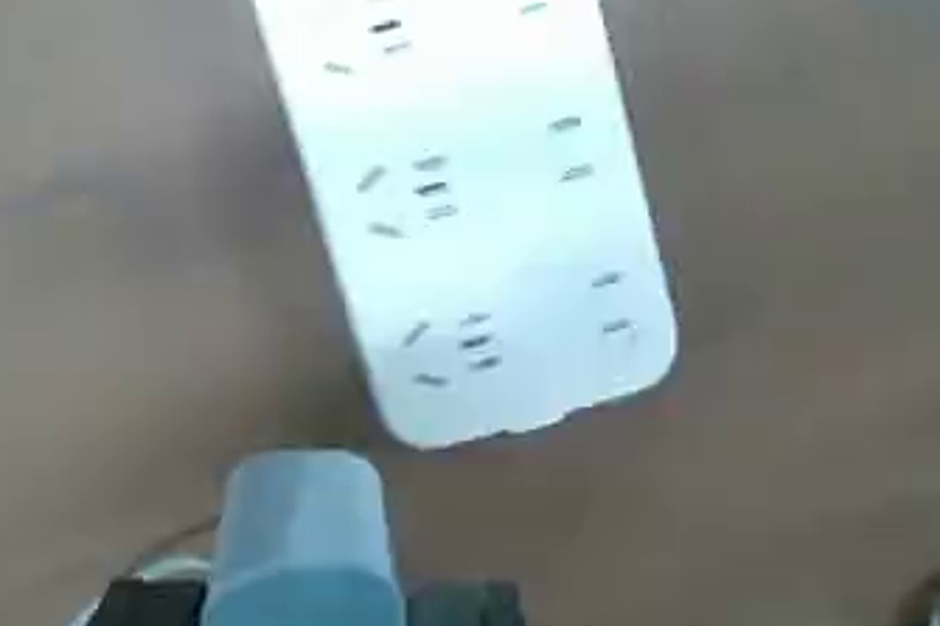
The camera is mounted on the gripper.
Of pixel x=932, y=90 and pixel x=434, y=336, pixel x=434, y=336 is higher.
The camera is 29.7 centimetres above the table.
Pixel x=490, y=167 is 2.4 centimetres above the table.
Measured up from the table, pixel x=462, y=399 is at 2.4 centimetres.
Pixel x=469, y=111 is 2.3 centimetres above the table.
